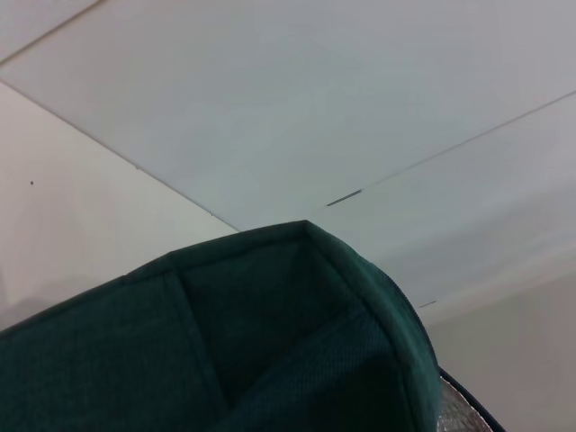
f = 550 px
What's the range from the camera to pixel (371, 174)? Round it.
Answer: 0.58m
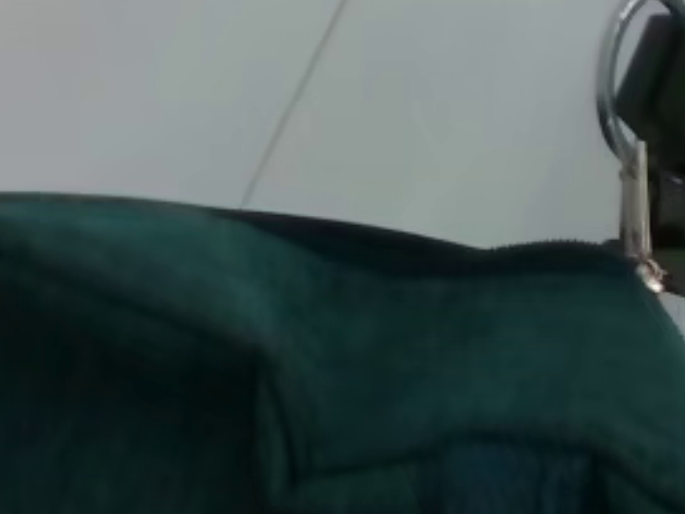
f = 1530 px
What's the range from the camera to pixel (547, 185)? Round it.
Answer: 0.88m
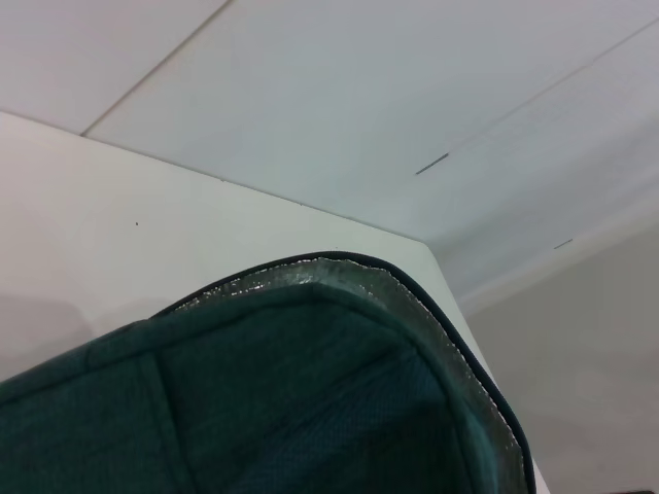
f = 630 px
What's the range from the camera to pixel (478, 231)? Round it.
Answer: 0.99m
